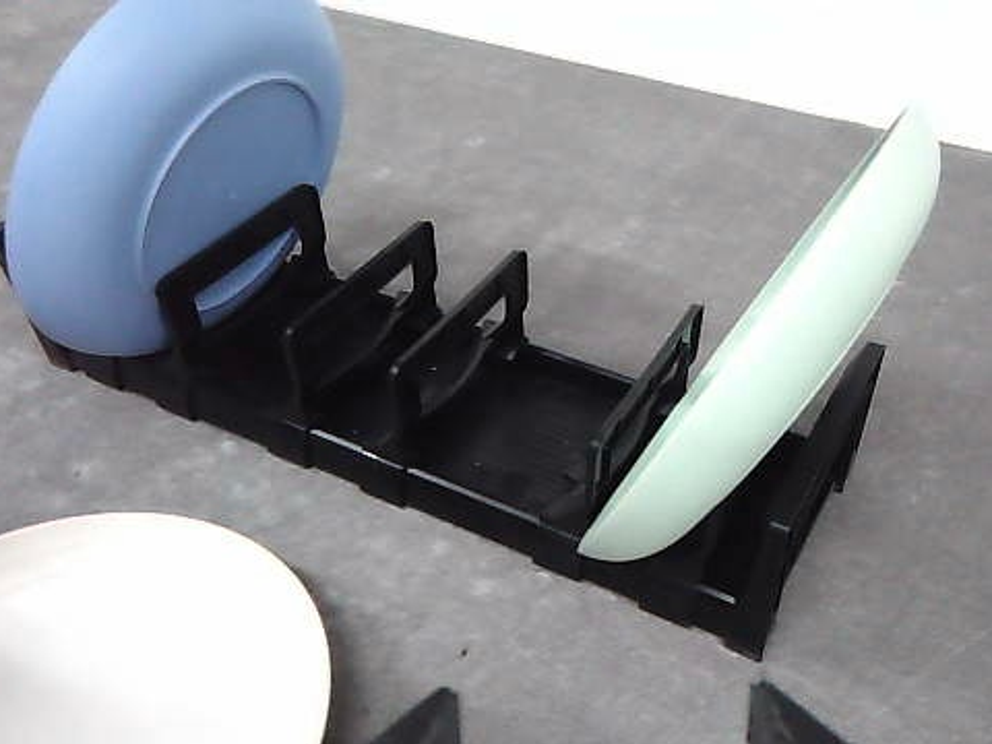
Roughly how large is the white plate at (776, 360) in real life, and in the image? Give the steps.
Actual span ≈ 16.5 cm
Edge pixels: (626, 558), (938, 143)
Span in the image = √((938 − 626)² + (558 − 143)²) = 519 px
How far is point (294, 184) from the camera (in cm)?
46.4
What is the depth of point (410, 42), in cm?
77.6
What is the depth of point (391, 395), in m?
0.382
